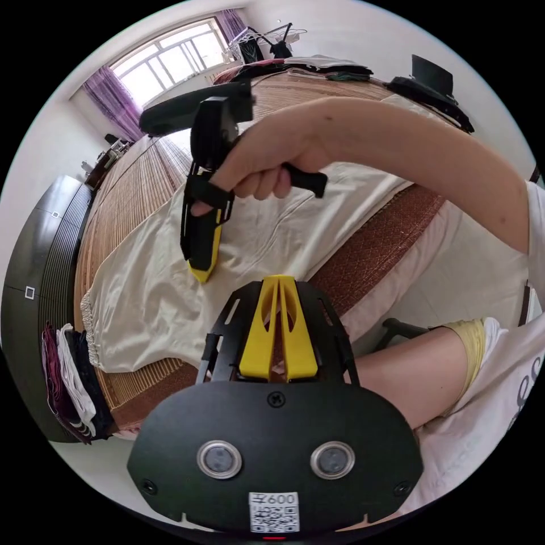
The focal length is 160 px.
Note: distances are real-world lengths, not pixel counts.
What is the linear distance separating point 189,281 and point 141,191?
0.550 metres

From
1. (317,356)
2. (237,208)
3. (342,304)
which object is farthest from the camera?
(237,208)

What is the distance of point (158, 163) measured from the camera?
486 mm

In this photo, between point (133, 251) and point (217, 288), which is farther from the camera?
point (133, 251)

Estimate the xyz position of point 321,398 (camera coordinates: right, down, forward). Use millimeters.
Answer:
(16, 42, 46)

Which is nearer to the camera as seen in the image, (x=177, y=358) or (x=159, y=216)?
(x=177, y=358)

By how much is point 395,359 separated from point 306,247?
24.0 centimetres

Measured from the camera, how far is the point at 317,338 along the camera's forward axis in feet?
0.249

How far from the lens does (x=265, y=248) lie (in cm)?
24.4

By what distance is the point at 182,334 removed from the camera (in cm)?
23.6

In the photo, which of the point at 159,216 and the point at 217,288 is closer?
the point at 217,288

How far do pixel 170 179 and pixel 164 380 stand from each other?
0.570 meters

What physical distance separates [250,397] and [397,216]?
315 mm

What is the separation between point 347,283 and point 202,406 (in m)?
0.215

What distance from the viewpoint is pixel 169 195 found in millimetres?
378

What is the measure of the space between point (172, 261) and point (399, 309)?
46.30 inches

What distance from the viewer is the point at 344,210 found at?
23.2 centimetres

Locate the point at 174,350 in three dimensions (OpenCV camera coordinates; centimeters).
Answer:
(-17.6, 12.6, 23.1)

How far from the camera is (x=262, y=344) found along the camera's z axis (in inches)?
2.92

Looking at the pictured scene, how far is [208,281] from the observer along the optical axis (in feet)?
0.819

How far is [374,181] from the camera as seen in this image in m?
0.235

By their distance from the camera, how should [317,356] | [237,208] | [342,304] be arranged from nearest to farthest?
[317,356], [342,304], [237,208]

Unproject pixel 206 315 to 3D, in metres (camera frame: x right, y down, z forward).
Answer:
(-0.107, 0.059, 0.234)
